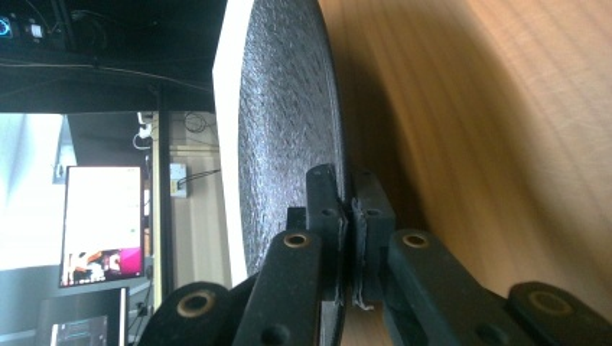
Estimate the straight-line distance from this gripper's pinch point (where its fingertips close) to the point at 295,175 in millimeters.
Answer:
73

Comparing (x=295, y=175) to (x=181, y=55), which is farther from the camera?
(x=181, y=55)

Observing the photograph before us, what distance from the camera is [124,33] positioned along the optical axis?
1.334 metres

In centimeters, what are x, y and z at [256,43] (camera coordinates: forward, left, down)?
(23.2, 3.8, -9.5)

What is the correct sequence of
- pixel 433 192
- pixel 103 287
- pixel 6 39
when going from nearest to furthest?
pixel 433 192 < pixel 6 39 < pixel 103 287

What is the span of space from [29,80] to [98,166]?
2.076 ft

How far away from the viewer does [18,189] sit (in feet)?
10.142

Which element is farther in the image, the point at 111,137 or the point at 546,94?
the point at 111,137

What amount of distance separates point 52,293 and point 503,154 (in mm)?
2090

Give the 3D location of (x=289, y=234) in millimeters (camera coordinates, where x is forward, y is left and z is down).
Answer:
(73, 4, 14)

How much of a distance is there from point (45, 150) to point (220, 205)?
9.899ft

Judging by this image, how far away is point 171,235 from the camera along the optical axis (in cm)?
112.5

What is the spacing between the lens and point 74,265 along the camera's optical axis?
148.1 centimetres

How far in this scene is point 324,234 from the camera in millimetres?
78

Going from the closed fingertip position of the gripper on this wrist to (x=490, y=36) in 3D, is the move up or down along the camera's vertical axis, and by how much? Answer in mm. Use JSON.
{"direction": "up", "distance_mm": 50}

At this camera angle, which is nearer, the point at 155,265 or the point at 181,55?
the point at 155,265

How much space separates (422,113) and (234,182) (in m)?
0.365

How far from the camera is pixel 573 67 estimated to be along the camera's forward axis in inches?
3.02

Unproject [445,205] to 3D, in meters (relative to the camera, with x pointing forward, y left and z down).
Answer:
(0.113, -0.050, 0.012)

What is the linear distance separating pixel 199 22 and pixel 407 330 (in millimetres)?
1586

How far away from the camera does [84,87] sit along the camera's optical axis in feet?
4.098

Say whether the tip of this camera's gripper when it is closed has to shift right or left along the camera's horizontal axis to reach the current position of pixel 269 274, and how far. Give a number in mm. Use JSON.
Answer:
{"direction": "left", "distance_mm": 17}

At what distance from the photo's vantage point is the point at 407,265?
0.063m

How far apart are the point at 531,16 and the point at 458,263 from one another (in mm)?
72

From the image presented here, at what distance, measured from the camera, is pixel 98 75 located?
126.1 centimetres

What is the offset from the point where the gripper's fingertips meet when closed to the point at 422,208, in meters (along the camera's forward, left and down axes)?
(0.009, -0.036, 0.007)

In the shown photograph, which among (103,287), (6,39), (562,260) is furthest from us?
(103,287)
